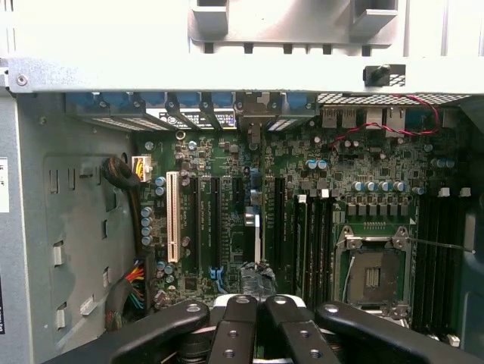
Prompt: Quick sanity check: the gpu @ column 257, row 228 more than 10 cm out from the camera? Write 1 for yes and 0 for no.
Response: 1

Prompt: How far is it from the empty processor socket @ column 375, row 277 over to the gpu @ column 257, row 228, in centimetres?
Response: Roughly 15.8 cm.

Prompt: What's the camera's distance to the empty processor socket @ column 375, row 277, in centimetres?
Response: Roughly 29.7 cm.

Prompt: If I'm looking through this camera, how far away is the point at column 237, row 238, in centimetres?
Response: Roughly 29.5 cm.

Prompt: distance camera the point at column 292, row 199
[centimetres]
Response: Roughly 29.1 cm.

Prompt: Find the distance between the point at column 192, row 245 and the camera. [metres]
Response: Roughly 0.291 m.

